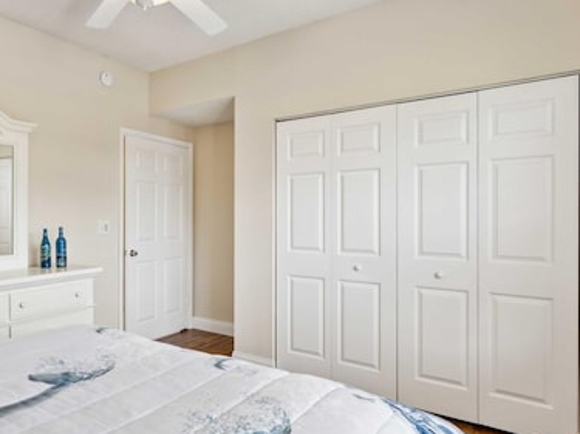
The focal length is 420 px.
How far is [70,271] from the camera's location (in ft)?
8.95

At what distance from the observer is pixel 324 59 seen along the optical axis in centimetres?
310

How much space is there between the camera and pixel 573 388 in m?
2.47

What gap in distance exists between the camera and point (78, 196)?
3222mm

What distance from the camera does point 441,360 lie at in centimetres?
276

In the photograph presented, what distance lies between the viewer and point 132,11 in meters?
2.74

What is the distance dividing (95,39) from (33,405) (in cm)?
292

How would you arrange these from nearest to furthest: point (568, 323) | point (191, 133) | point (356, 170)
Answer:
point (568, 323) → point (356, 170) → point (191, 133)

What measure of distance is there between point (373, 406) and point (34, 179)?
2.80 m

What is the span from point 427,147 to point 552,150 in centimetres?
61

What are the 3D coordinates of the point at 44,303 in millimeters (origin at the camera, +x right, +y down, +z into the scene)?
(-1599, 564, 2516)

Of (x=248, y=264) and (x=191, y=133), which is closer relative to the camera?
(x=248, y=264)

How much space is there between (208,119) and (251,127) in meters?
1.04

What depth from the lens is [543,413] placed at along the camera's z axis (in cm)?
253

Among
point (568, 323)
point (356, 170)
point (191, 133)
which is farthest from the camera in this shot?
point (191, 133)

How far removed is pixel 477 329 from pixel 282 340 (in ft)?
4.33

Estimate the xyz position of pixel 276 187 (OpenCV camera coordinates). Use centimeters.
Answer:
(-13, -23, 329)

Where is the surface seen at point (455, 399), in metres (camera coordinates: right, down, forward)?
(0.95, 1.09, 2.73)

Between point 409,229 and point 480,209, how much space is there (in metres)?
0.41

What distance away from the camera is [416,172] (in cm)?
281

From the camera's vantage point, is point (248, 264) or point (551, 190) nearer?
point (551, 190)

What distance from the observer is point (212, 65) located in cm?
355

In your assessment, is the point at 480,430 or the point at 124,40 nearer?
the point at 480,430
